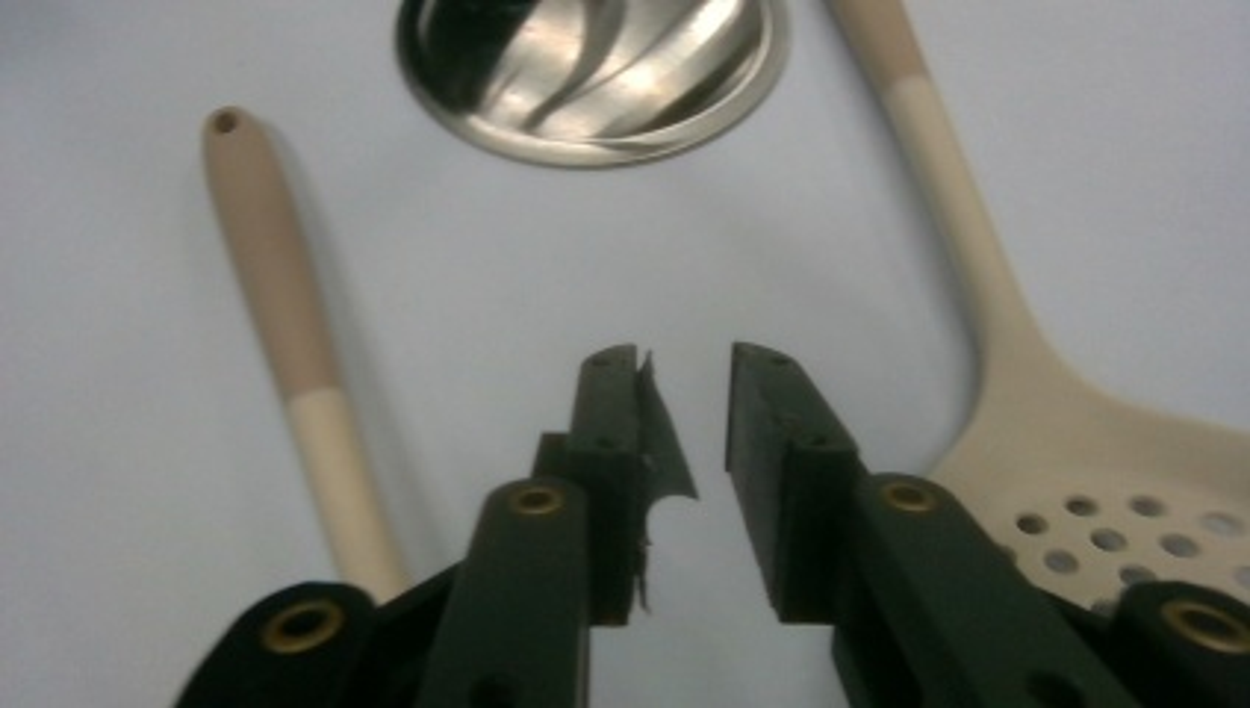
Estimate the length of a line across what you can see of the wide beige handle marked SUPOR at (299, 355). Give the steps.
True size ≈ 1.7 cm
Endpoints: (271, 365), (332, 345)
Apparent size = √((332 - 271)² + (365 - 345)²) = 64 px
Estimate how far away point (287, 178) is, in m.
0.21
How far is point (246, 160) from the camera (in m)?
0.20
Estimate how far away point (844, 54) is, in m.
0.24
